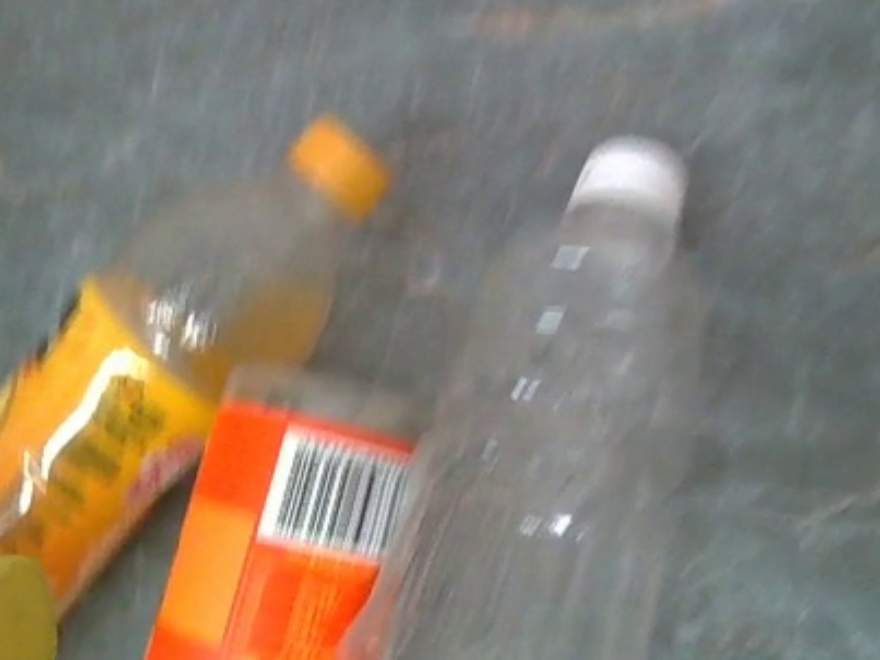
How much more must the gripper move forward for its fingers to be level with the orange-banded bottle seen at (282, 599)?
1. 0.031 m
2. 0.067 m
2
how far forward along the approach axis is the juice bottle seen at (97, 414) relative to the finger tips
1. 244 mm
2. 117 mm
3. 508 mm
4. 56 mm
2
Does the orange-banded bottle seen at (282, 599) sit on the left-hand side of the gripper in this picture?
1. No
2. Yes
2
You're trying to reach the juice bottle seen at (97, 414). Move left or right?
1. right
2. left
2
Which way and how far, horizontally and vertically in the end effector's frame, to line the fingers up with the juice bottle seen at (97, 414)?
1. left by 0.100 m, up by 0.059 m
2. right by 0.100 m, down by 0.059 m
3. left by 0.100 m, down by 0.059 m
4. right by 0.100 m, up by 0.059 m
3
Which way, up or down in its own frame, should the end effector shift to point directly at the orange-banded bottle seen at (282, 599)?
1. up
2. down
2
